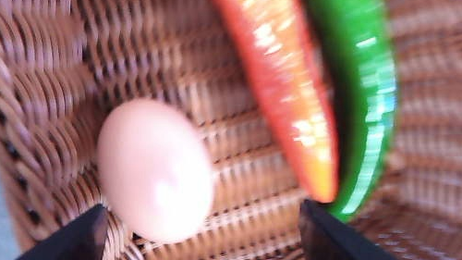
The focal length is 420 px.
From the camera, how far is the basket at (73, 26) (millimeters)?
183 millimeters.
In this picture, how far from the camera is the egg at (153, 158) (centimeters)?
15.5 centimeters.
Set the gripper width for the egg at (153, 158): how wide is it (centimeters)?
4.3 centimeters.
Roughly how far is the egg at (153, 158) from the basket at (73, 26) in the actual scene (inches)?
2.8 inches.
